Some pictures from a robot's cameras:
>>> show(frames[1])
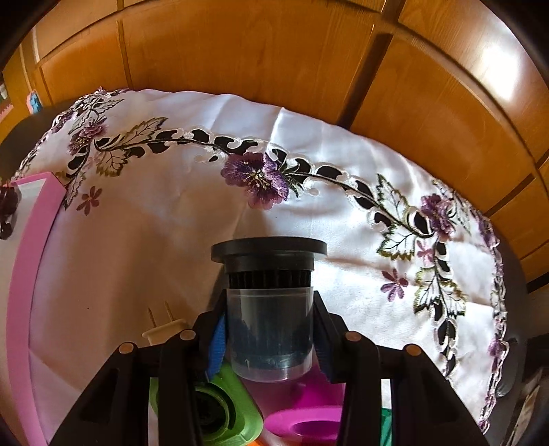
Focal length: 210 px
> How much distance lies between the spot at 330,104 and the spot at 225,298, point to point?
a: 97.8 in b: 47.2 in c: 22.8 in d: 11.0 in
d
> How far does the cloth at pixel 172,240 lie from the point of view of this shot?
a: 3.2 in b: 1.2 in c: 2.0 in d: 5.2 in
d
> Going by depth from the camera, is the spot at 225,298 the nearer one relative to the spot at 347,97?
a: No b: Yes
b
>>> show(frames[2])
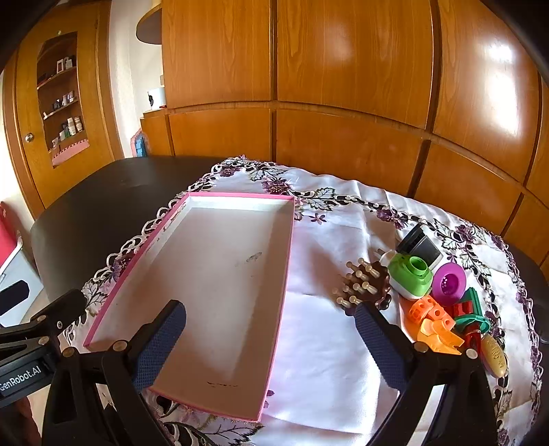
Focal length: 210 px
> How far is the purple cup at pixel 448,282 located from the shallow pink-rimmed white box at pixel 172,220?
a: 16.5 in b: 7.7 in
a
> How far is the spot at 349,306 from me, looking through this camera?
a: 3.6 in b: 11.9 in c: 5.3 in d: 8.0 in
d
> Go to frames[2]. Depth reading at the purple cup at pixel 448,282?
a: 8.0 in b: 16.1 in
a
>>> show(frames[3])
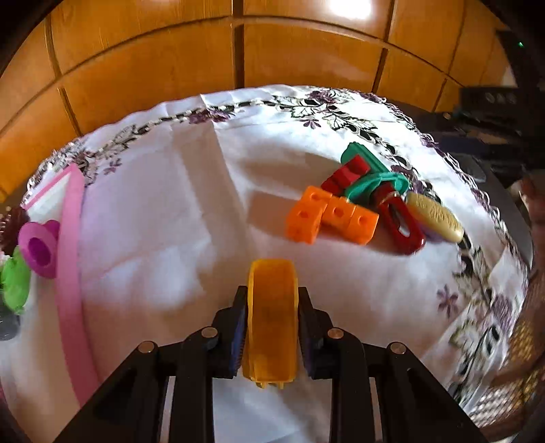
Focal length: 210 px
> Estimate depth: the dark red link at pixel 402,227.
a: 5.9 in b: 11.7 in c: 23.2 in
a
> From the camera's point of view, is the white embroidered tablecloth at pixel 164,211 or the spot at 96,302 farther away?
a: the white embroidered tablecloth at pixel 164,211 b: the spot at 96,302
a
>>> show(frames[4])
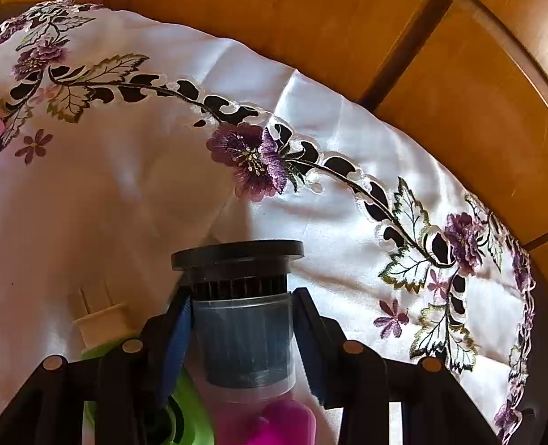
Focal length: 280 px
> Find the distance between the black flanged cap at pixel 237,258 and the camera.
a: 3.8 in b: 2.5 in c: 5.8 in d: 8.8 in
a
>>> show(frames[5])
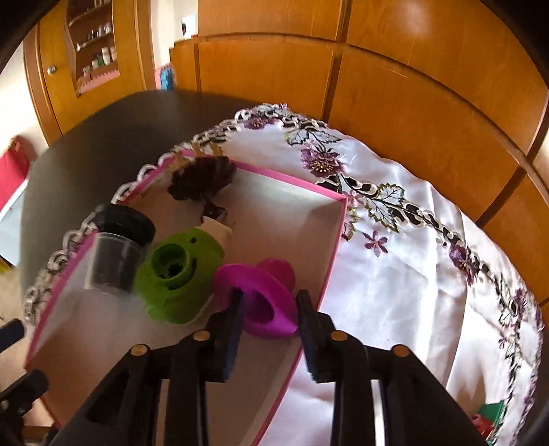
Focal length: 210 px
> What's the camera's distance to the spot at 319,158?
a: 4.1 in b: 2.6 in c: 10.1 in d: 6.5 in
c
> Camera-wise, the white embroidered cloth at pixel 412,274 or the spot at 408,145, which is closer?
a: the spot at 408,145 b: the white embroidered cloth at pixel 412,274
b
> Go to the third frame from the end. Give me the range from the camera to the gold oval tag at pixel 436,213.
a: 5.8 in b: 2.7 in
a
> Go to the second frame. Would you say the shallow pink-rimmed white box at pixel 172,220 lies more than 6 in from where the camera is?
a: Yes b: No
a
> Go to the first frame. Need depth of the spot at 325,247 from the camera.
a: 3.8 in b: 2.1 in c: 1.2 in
a
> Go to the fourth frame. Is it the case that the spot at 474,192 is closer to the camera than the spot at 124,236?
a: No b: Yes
a
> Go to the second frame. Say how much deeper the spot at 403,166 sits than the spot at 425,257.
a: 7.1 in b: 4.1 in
a
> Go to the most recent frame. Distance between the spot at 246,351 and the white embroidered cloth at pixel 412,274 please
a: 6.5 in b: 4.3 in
a
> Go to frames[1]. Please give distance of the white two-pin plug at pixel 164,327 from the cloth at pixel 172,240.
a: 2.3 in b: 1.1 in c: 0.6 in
a
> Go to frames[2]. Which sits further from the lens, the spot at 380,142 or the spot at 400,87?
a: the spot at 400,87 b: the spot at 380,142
b
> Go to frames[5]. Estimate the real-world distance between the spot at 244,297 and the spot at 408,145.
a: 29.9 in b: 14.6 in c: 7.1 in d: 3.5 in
b
